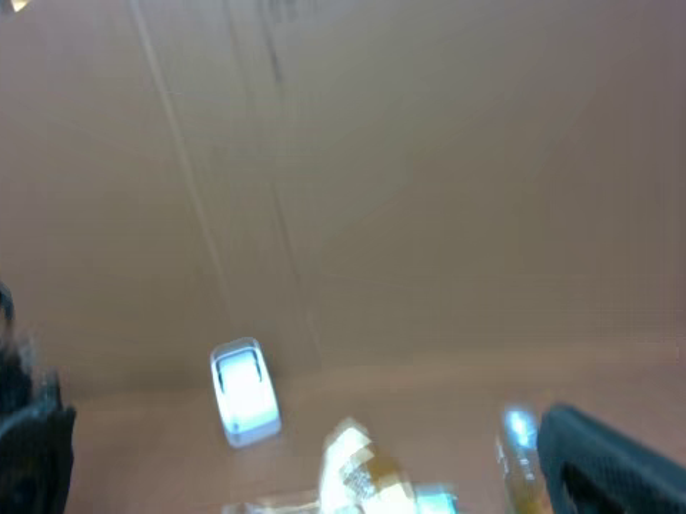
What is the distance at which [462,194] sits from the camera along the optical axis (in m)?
0.735

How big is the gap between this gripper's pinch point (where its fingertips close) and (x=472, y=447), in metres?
0.600

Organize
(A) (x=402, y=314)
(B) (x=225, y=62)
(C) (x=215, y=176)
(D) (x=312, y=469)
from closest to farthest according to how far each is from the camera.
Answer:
1. (D) (x=312, y=469)
2. (B) (x=225, y=62)
3. (C) (x=215, y=176)
4. (A) (x=402, y=314)

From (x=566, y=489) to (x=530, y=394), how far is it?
0.671m

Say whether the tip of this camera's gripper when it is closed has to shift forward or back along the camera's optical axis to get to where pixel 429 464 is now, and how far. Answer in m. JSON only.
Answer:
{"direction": "forward", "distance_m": 0.515}

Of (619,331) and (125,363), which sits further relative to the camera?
(125,363)

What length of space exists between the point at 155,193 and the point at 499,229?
581 millimetres

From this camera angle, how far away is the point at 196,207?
791 mm

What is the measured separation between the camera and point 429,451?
63.1cm

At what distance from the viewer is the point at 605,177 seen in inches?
27.72

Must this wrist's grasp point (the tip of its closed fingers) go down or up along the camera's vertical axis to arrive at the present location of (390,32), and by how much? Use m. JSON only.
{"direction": "up", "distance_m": 0.356}

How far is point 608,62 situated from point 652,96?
0.261 feet

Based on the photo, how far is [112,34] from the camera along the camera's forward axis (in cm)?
70.2

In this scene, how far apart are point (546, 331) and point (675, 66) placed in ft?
1.410

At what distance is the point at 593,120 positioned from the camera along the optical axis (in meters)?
0.677

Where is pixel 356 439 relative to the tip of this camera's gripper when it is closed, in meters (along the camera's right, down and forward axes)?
(0.022, 0.201, 0.505)

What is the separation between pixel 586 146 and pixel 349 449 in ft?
1.777

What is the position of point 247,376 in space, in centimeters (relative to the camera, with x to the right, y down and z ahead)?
(-16.0, 20.0, 77.0)

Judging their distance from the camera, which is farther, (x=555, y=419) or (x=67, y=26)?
(x=67, y=26)

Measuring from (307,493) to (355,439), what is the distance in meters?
0.097

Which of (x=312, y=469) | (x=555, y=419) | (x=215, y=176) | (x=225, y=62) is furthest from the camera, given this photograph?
(x=215, y=176)

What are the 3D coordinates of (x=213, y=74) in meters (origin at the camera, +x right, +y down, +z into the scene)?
(-0.202, -0.284, 0.707)

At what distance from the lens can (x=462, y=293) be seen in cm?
79.6

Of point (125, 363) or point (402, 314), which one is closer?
point (402, 314)

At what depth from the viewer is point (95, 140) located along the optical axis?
30.21 inches

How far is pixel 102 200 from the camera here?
808mm

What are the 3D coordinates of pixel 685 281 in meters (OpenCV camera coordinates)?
(0.535, 0.039, 0.750)
